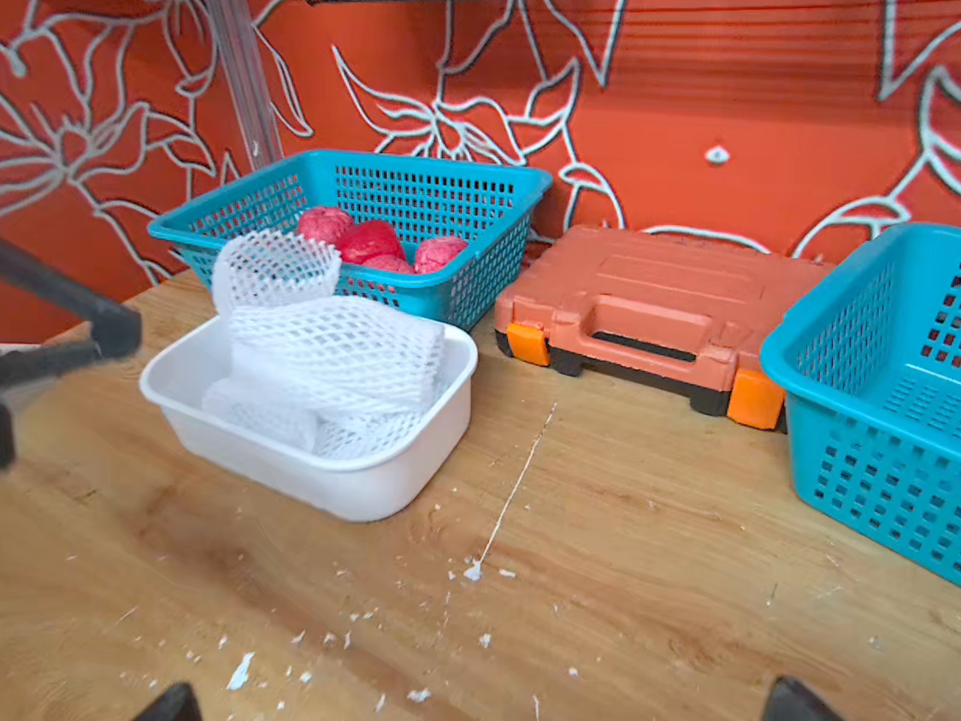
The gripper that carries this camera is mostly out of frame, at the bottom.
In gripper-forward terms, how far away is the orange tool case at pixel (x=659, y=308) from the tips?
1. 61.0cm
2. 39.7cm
2
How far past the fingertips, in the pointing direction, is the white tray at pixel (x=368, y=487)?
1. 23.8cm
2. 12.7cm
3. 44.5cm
1
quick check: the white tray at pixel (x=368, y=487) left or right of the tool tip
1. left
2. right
1
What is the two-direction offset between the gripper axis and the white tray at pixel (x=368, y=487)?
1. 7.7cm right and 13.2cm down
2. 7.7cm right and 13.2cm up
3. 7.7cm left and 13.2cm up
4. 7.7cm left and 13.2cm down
4
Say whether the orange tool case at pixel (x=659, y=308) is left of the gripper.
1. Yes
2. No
2
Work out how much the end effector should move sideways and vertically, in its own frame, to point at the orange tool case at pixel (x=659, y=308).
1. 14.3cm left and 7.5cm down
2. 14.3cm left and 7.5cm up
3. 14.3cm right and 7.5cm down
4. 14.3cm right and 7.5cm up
3
